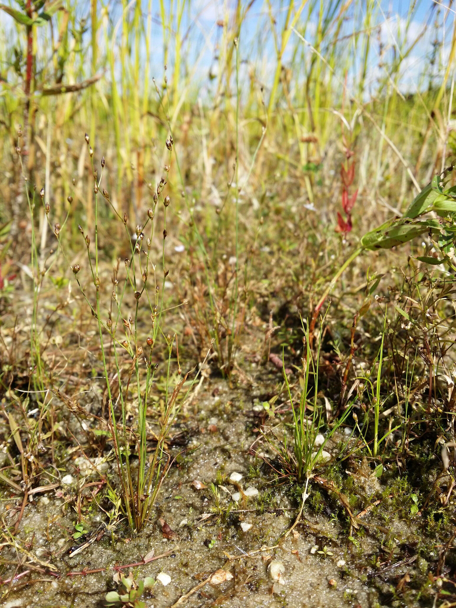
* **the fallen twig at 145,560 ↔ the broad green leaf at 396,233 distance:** 7.1 inches
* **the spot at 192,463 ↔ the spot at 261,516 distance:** 1.7 inches
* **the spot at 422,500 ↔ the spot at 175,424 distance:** 4.9 inches
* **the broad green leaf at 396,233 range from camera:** 10.4 inches
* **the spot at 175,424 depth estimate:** 11.7 inches
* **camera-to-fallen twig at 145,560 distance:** 9.3 inches
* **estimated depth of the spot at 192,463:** 10.9 inches
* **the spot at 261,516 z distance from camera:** 9.9 inches
